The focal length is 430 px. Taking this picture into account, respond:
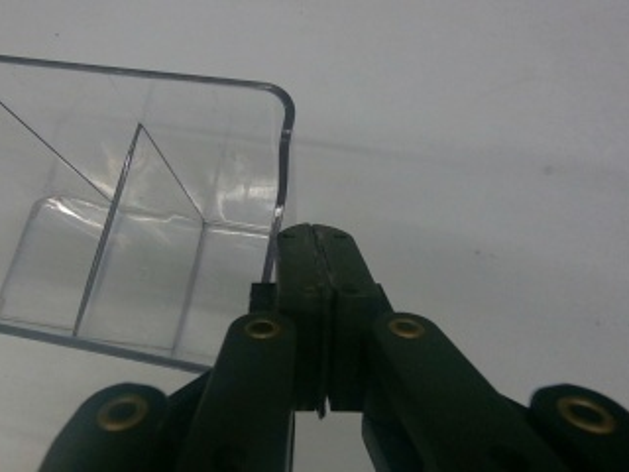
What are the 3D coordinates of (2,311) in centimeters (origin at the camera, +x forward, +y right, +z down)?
(17.2, -13.6, 3.3)

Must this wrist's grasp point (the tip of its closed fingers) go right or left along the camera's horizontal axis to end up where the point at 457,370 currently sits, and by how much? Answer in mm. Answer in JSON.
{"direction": "right", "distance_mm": 23}

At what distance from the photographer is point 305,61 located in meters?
0.22

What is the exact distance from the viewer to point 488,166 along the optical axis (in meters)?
0.20

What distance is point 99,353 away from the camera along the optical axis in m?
0.17

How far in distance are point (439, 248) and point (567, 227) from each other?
5.4 cm

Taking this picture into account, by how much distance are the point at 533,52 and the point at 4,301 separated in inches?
10.69

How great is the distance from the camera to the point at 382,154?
20.0cm

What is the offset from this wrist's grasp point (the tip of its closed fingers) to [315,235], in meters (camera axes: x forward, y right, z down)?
(0.003, 0.003, -0.009)

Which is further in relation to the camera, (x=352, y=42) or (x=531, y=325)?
(x=352, y=42)

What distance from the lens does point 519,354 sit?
0.17m

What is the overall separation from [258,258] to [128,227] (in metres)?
0.06

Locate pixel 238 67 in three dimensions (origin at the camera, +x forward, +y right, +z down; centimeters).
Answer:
(21.5, -3.9, -8.6)

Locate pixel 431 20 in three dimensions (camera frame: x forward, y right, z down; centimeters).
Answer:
(22.3, 5.9, -11.0)

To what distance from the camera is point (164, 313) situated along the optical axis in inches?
6.89

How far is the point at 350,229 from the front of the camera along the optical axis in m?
0.19

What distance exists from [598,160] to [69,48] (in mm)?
265

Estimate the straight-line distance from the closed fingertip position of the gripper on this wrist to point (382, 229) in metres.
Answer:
0.08

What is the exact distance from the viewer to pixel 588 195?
19.4cm

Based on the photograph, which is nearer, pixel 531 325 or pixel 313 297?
pixel 313 297

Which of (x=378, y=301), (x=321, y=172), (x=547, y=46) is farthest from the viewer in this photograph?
(x=547, y=46)

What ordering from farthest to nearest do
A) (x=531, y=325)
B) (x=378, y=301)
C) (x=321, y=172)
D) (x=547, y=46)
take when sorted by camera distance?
(x=547, y=46) > (x=321, y=172) > (x=531, y=325) > (x=378, y=301)

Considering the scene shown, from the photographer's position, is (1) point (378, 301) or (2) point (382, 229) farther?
(2) point (382, 229)

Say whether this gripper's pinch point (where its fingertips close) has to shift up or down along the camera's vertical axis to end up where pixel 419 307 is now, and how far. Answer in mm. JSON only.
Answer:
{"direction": "down", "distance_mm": 21}

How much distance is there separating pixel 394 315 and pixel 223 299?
0.371 feet

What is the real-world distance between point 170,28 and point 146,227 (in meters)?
0.11

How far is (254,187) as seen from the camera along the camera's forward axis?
192 millimetres
